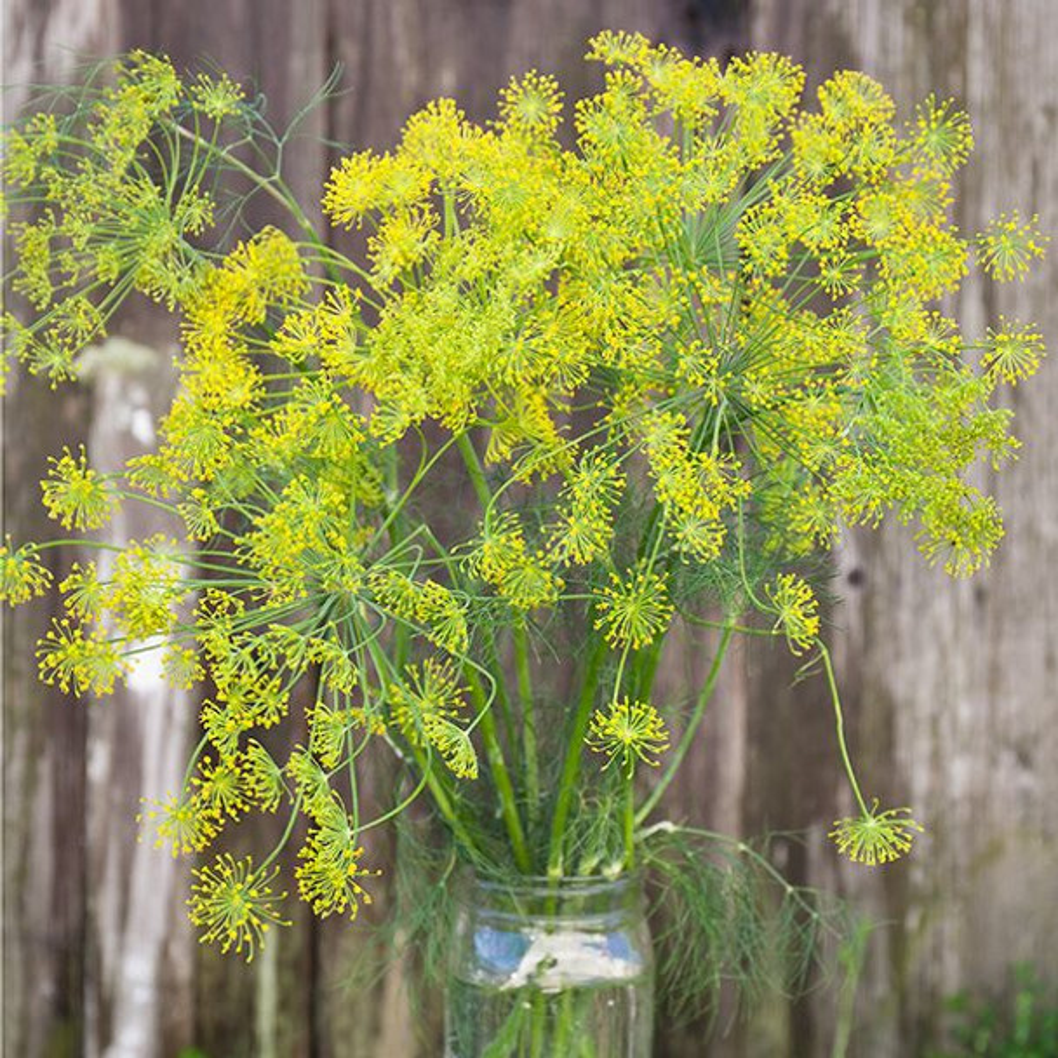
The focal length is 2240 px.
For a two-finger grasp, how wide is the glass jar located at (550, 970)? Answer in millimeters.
82mm
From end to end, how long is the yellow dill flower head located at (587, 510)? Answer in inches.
1.7in
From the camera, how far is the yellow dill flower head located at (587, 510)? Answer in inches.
31.9in
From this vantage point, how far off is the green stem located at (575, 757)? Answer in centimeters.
88.2cm
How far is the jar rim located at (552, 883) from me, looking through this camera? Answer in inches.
35.1in
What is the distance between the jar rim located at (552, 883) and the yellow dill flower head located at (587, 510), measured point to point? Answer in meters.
0.169m
